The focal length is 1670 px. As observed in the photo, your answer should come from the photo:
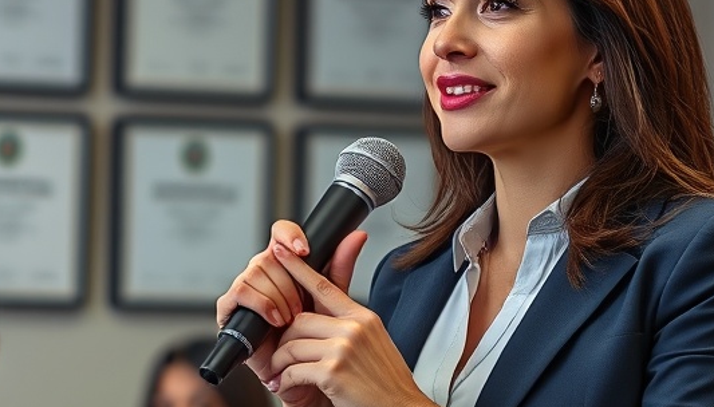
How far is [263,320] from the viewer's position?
166 cm

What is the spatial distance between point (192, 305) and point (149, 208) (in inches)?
12.9

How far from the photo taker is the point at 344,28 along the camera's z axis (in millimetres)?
5288

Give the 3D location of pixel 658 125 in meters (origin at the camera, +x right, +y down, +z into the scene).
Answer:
(0.33, -0.09, 1.84)

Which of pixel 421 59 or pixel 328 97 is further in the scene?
pixel 328 97

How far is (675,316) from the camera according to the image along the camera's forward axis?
169 cm

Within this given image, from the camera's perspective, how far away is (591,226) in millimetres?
1782

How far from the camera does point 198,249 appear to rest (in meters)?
5.16

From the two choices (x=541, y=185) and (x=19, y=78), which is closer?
(x=541, y=185)

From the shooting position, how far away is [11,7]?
16.7 feet

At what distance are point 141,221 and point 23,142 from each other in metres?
0.43

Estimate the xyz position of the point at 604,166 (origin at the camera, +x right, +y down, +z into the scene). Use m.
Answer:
(0.27, -0.04, 1.84)

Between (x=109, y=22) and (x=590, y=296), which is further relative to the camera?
(x=109, y=22)

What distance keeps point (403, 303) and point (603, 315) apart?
36cm

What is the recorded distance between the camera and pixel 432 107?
205cm

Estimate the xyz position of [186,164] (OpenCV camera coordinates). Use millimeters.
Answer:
(-523, -122, 5150)

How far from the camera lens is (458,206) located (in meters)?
2.05

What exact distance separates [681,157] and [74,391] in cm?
350

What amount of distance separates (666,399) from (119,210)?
364 centimetres

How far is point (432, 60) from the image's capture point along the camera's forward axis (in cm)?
187

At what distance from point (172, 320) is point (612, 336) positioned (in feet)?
11.7
